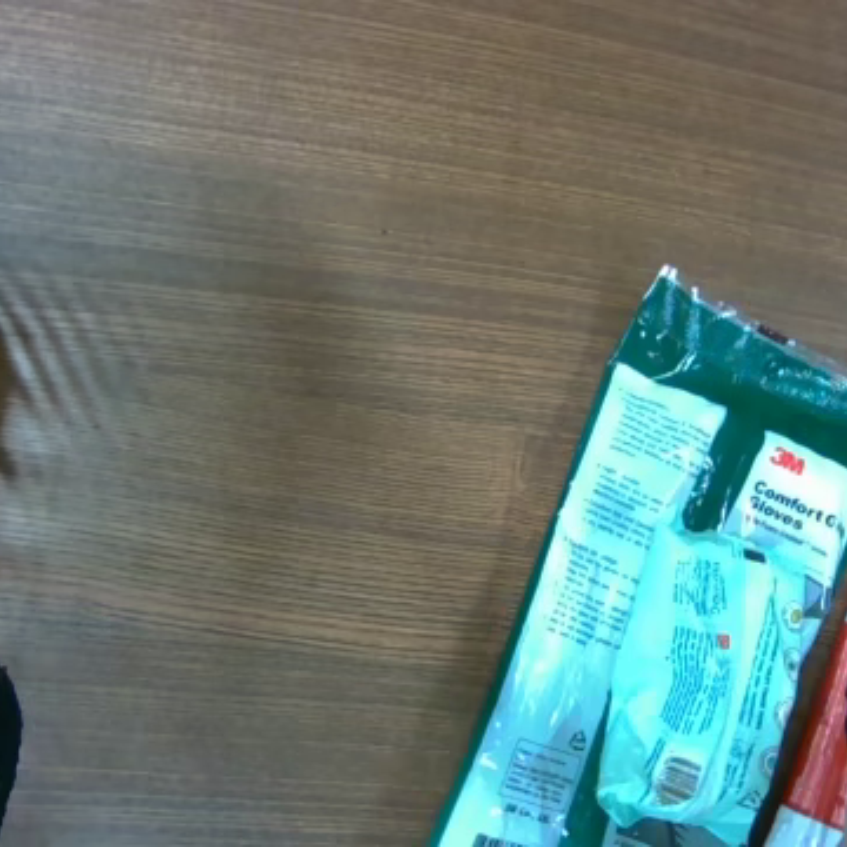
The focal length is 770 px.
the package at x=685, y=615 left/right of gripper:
right
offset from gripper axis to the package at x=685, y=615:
right: 8.9 cm, down: 11.8 cm
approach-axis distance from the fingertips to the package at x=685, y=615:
15.6 cm
